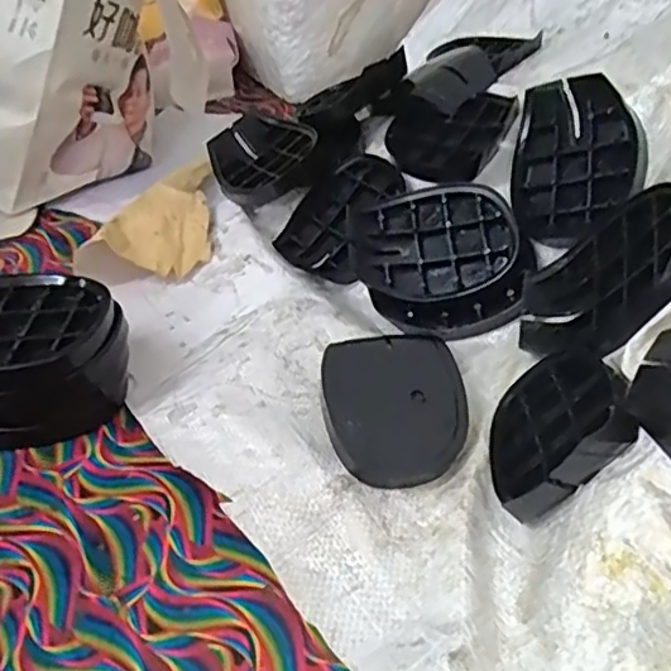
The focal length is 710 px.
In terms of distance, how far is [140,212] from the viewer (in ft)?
1.94

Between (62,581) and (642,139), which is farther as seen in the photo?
(642,139)

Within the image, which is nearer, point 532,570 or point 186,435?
point 532,570

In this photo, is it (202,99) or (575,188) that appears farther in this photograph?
(202,99)

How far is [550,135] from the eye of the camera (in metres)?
0.53

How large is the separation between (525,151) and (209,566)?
0.37 metres

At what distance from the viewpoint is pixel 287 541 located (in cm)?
39.5

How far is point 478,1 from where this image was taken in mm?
780

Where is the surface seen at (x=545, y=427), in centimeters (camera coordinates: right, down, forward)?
(12.1, 5.3, 41.1)

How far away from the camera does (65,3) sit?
584 millimetres

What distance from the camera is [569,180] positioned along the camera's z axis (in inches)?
19.89

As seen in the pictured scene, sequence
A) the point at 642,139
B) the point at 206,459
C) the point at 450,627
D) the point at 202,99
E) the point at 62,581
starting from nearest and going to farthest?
the point at 450,627
the point at 62,581
the point at 206,459
the point at 642,139
the point at 202,99

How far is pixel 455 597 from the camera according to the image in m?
0.36

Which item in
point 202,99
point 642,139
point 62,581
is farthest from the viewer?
point 202,99

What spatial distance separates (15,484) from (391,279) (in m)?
0.28

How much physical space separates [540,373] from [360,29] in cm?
52.6

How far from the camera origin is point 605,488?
1.114ft

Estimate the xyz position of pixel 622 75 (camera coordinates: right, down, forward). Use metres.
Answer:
(0.207, -0.188, 0.512)

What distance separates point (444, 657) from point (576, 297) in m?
0.24

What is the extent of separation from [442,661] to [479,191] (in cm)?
32.0

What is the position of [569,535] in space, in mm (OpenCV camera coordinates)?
(113, 97, 344)

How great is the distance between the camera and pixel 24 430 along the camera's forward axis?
449 millimetres

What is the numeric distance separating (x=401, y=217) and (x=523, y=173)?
0.10m
